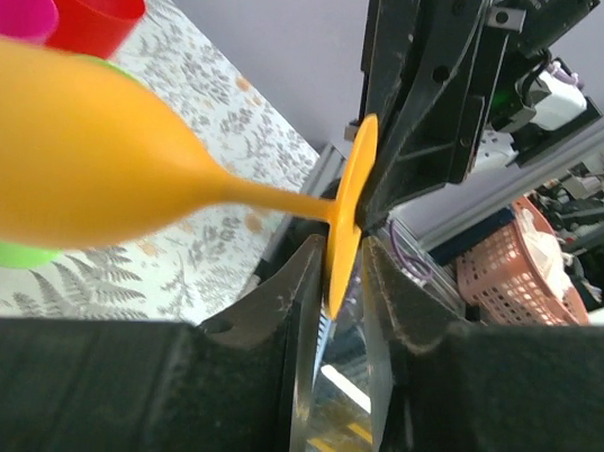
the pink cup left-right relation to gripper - left
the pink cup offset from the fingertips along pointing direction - 20.8 cm
